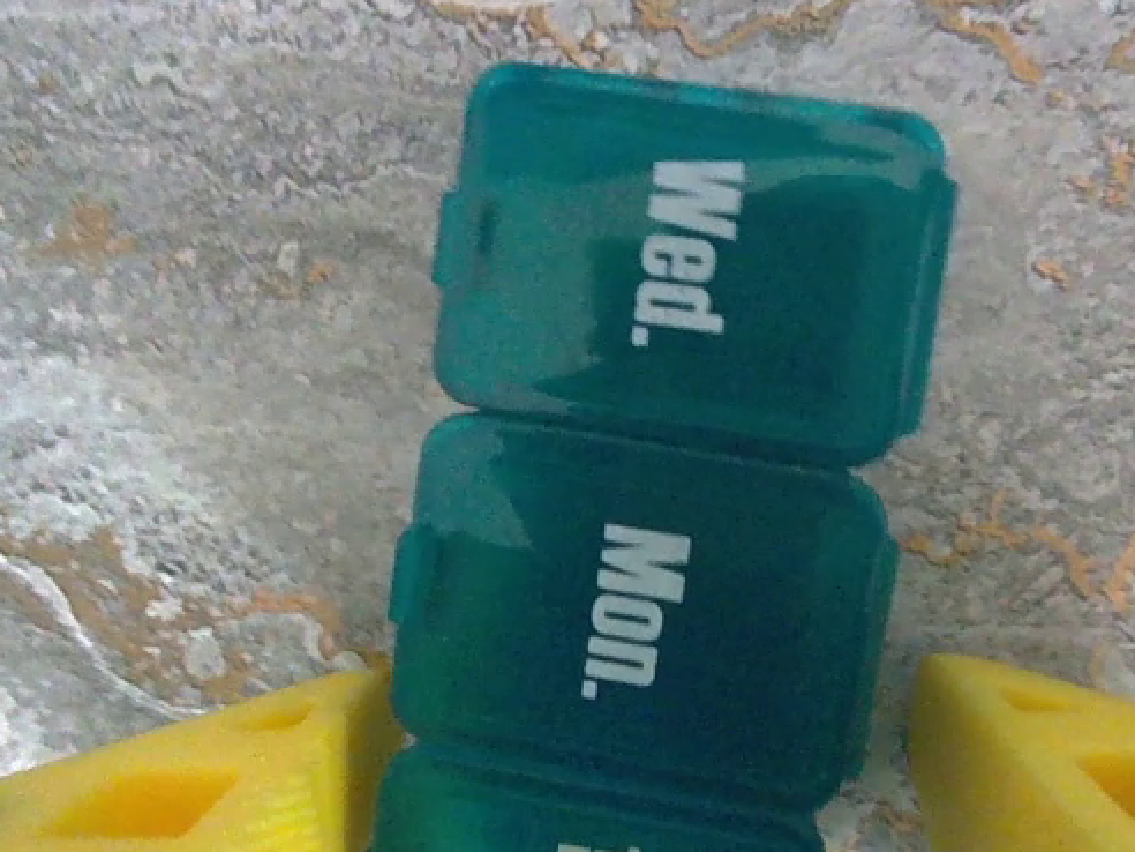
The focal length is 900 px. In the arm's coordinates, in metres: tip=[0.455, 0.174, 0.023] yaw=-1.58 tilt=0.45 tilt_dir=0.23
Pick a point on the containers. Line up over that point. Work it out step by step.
Containers: pixel (688, 273)
Where the gripper would land: (656, 707)
Error right in the picture ≈ 0.006 m
Error up in the picture ≈ 0.043 m
Picture right, in the arm's axes = (cos(yaw), sin(yaw)) = (cos(-1.58), sin(-1.58)) = (-0.009, -1.000)
Picture up, in the arm's axes = (-sin(yaw), cos(yaw)) = (1.000, -0.009)
Move = error right · picture right + error up · picture up = 0.006 · (-0.009, -1.000) + 0.043 · (1.000, -0.009) = (0.043, -0.006) m
New position = tip + move = (0.455, 0.174) + (0.043, -0.006) = (0.498, 0.168) m
Length of the move = √(0.043² + (-0.006)²) = 0.043 m
Lined up to begin with (within 0.02 m)? 0.043 ≥ 0.02, so no
